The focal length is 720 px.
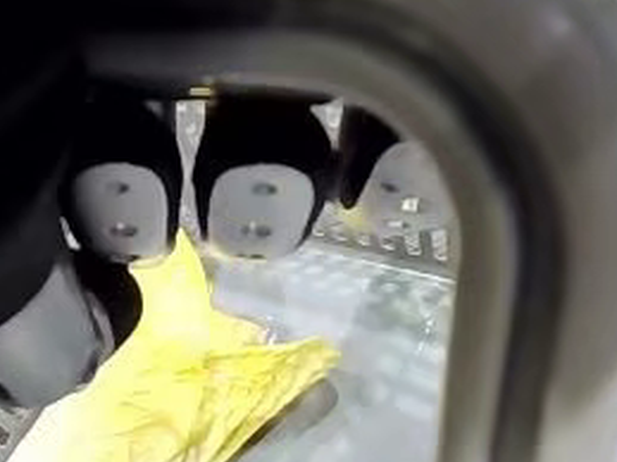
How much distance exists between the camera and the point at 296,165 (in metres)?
0.094

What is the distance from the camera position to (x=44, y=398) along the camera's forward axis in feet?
0.332

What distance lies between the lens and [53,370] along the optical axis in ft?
0.307

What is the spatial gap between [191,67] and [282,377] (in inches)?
11.05

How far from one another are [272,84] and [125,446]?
0.946 ft

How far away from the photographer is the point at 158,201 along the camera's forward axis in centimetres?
9.3

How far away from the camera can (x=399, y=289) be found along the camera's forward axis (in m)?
0.356

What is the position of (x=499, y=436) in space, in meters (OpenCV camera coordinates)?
(0.016, 0.018, 0.066)

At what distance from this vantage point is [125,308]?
111 millimetres

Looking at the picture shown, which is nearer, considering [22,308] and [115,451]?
[22,308]

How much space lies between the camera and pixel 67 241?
88 mm

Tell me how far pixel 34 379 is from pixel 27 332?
13 millimetres

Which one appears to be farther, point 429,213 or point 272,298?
point 272,298

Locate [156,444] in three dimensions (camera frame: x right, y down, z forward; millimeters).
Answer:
(-68, 98, 321)

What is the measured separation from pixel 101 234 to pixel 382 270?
0.903 ft

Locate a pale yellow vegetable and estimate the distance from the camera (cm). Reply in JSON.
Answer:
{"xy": [134, 444], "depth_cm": 32.0}

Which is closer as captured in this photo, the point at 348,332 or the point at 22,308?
the point at 22,308

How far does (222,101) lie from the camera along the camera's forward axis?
0.092m
